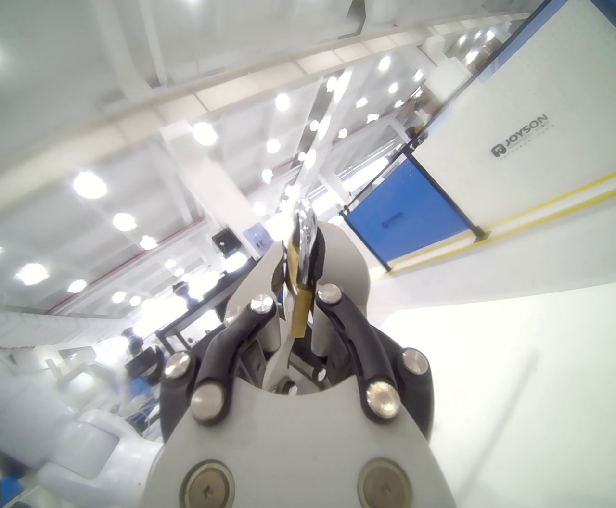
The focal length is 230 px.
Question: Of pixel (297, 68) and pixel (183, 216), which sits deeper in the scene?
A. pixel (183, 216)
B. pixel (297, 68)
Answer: A. pixel (183, 216)

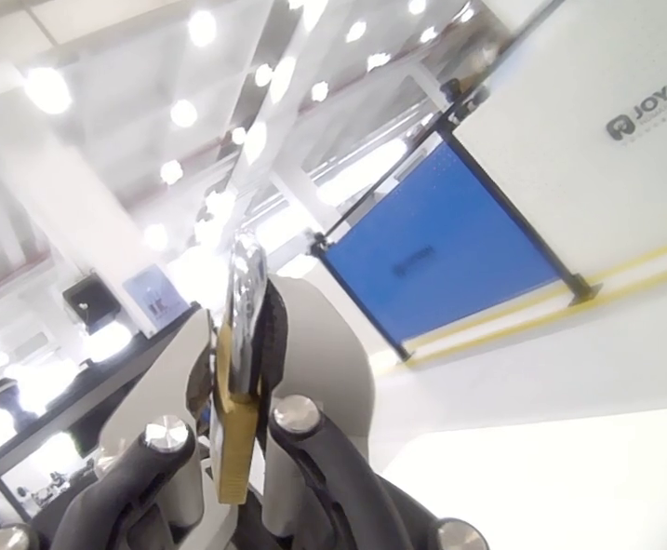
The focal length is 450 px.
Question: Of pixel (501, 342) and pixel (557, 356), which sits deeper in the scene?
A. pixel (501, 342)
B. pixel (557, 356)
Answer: A. pixel (501, 342)

